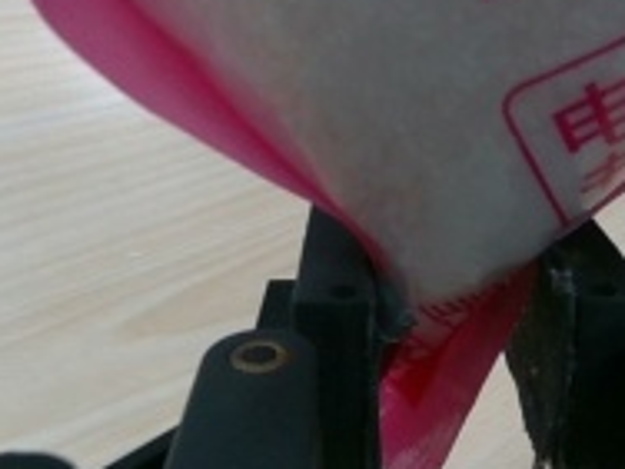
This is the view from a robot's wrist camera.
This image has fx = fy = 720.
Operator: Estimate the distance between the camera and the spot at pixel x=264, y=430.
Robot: Depth: 6.2 cm.
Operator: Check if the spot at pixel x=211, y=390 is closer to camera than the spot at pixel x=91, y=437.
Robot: yes
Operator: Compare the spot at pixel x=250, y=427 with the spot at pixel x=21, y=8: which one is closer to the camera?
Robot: Closer: the spot at pixel x=250, y=427
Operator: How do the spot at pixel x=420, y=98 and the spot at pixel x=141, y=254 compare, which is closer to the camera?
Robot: The spot at pixel x=420, y=98.
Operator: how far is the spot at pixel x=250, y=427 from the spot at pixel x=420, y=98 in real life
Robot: Around 3.2 cm.
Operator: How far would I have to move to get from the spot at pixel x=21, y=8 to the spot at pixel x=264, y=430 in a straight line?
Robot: 34.6 cm
